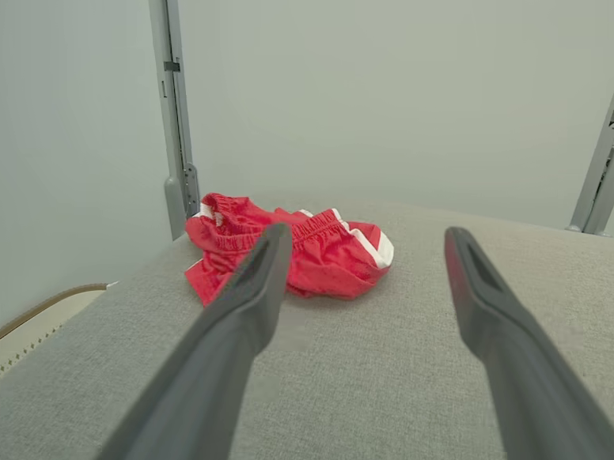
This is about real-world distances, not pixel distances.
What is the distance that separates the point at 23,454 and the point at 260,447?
0.149 metres

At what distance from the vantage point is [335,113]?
89.7 cm

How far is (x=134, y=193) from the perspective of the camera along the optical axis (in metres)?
0.880

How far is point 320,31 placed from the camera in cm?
82.9

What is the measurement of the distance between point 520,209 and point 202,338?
91.8 cm

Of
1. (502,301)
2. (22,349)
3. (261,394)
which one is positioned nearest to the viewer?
(502,301)

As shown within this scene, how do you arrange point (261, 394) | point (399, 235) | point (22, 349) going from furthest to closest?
point (22, 349) > point (399, 235) > point (261, 394)

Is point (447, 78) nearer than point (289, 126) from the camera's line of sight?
Yes

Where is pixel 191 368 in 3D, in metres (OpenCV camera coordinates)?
(-0.019, 0.023, 0.067)

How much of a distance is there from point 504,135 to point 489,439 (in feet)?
2.333

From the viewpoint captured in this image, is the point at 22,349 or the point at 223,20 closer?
the point at 22,349

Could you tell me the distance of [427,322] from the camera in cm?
32.4

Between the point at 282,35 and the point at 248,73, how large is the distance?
123 millimetres

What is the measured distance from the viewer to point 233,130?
3.319 ft

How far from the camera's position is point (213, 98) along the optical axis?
3.255 ft

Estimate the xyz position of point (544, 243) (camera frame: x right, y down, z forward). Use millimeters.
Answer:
(299, 18, 453)

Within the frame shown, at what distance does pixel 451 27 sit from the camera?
2.404ft

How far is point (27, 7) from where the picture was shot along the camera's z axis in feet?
1.950

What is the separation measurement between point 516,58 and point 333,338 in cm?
70.9

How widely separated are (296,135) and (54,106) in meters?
0.484

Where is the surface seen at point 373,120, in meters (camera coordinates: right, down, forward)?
(0.153, -0.254, 0.871)

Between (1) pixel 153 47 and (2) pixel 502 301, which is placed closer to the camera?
(2) pixel 502 301

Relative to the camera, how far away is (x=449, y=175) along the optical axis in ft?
2.827
